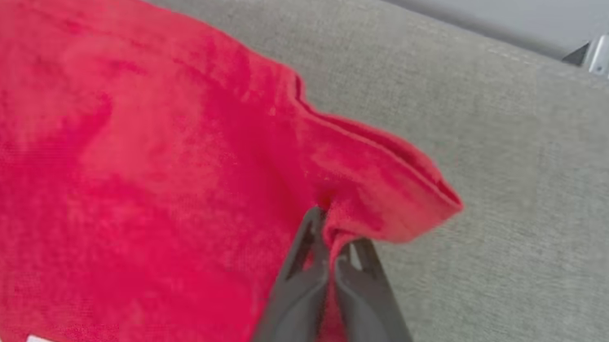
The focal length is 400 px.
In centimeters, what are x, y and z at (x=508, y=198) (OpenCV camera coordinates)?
(10.0, 1.4, 19.3)

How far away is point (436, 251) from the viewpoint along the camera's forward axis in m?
0.19

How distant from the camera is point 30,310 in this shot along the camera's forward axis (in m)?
0.16

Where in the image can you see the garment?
(376, 180)

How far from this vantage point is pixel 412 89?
0.20 meters

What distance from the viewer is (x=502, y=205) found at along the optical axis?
19.2 centimetres

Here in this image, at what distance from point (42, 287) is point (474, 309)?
18.4 cm

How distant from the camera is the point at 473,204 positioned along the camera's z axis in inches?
7.51

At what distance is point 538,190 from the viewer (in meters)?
0.19

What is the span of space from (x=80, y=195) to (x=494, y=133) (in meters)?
0.19

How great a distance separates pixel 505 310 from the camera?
186 mm

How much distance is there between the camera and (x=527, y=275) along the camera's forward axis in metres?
0.19

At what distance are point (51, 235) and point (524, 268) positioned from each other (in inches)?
8.25

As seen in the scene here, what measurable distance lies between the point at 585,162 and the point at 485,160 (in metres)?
0.06

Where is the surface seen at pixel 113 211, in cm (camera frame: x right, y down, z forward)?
(-7.8, 1.6, 16.8)
